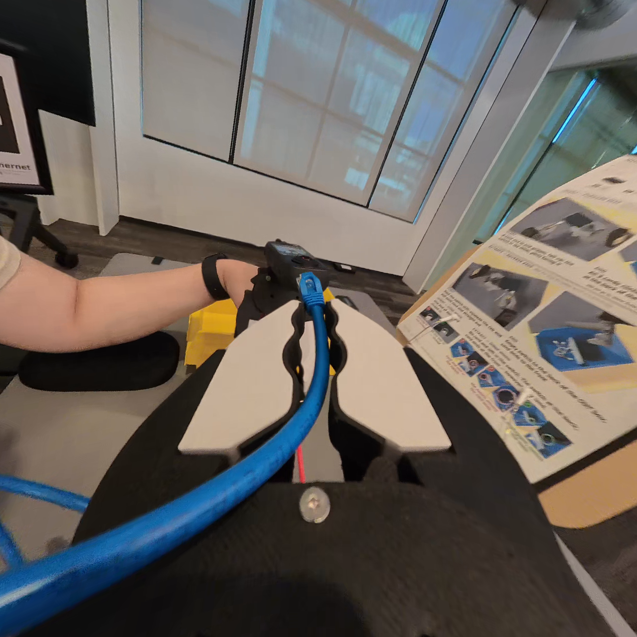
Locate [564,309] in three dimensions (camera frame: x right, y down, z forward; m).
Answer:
(0.299, -0.011, 0.324)

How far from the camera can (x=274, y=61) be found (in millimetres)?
2243

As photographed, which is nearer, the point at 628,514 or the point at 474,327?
the point at 474,327

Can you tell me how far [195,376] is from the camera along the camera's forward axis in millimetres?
84

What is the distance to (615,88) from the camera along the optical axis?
122.07 inches

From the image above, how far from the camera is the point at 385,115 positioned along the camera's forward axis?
2691 mm

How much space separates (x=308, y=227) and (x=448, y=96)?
1936 millimetres

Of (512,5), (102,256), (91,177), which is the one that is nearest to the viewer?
(102,256)

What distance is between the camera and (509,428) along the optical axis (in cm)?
31.7

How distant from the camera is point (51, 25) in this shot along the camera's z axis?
88.6cm

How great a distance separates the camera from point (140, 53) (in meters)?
1.955

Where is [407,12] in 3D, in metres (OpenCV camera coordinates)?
(0.760, -2.623, 2.288)

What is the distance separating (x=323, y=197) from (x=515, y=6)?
238.0 centimetres

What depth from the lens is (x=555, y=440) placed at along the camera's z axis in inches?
11.23

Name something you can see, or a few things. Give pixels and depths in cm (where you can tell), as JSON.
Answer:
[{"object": "blue cord", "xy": [322, 362]}, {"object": "printed instruction sheet", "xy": [517, 310], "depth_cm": 36.4}, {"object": "yellow bin", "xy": [210, 330]}]

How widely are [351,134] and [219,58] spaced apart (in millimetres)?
1276

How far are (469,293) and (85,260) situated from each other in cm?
232.4

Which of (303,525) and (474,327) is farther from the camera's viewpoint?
(474,327)
